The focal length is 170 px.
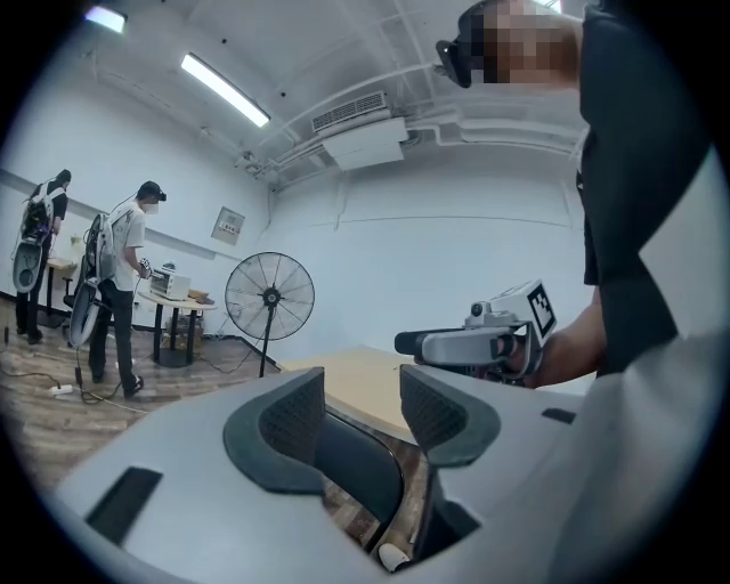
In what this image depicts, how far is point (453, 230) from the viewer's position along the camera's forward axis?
61.86 inches

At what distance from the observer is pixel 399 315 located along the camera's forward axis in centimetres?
166.3

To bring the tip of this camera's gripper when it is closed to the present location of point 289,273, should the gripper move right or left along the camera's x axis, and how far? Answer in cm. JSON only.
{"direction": "left", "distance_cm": 68.6}

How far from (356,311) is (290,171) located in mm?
2928

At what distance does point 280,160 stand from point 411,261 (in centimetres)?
271.7

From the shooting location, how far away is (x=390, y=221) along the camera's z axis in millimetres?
1904

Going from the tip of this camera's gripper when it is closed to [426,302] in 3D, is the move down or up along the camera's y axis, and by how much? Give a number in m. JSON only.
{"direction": "down", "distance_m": 0.088}

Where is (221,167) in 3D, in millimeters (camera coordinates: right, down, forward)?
(-2432, -2090, 2100)

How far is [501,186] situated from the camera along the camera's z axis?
1.388 meters

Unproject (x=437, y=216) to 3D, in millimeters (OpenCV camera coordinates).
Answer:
(790, -763, 1668)

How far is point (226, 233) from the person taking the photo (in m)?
2.498

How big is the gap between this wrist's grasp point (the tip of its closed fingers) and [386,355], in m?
1.539

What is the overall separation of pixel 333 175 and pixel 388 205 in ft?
4.237

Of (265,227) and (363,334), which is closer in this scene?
(363,334)

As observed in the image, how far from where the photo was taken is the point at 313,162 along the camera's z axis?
243.8 centimetres

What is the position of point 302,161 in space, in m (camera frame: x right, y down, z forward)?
(-1.044, -2.207, 2.518)

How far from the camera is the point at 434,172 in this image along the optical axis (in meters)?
1.765

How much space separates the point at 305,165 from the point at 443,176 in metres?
2.340

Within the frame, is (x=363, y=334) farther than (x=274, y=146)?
No

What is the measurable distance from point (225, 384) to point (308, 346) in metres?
1.073

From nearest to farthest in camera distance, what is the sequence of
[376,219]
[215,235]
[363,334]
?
[363,334] < [376,219] < [215,235]

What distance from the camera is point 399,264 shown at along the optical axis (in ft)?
5.782

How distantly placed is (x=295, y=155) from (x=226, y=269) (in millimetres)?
2275

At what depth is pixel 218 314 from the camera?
8.312 ft

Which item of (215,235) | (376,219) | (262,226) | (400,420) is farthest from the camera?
(262,226)

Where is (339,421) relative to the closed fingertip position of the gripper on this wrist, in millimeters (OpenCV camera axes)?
(-81, 362, 344)

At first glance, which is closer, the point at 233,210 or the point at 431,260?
the point at 431,260
